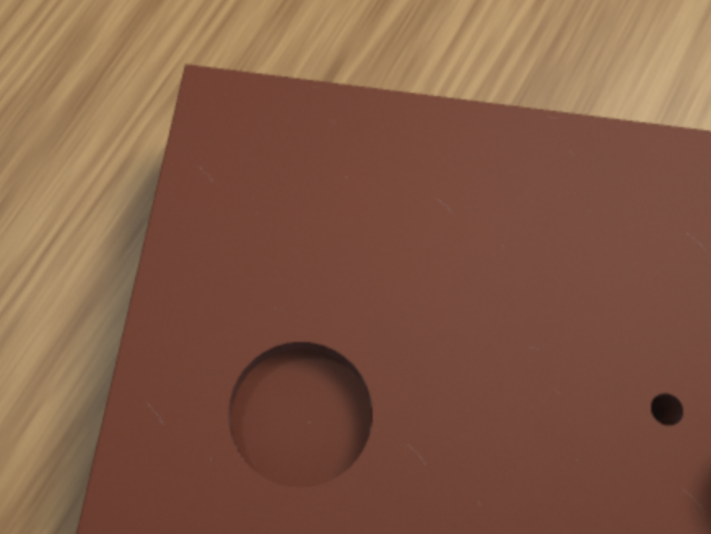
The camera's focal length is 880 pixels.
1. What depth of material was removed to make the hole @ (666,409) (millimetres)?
14
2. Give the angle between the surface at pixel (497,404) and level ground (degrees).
0
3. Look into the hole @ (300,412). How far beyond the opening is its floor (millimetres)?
8
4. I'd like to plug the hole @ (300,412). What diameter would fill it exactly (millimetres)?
34
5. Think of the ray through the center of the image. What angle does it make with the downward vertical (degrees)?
18
